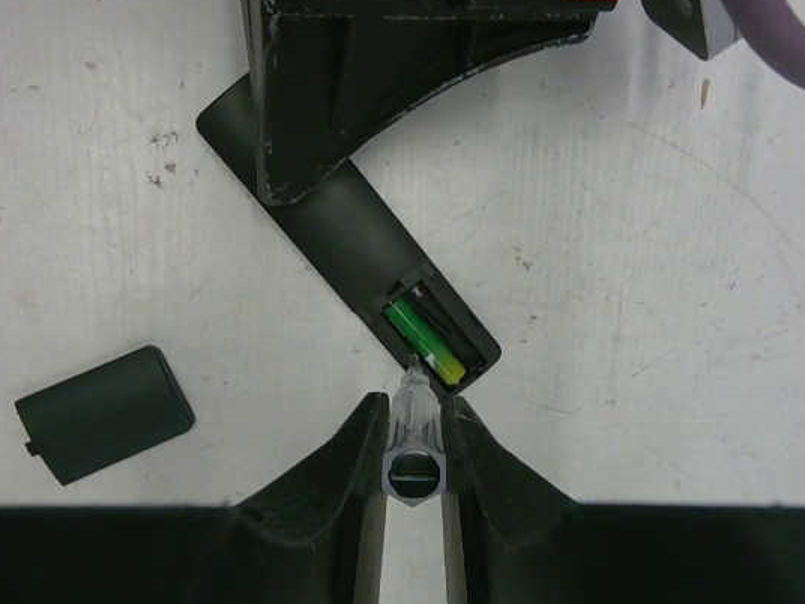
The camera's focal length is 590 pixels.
<question>the black cover at (125,406) how wide
Give it in millimeters.</question>
<answer>For the black cover at (125,406), the width is 37 millimeters.</answer>
<question>Determine the length of the black cover at (125,406). Give it in millimeters.</question>
<answer>The overall length of the black cover at (125,406) works out to 61 millimeters.</answer>
<question>depth of the black cover at (125,406)
Give it in millimeters.</question>
<answer>The black cover at (125,406) sits 230 millimeters from the camera.</answer>
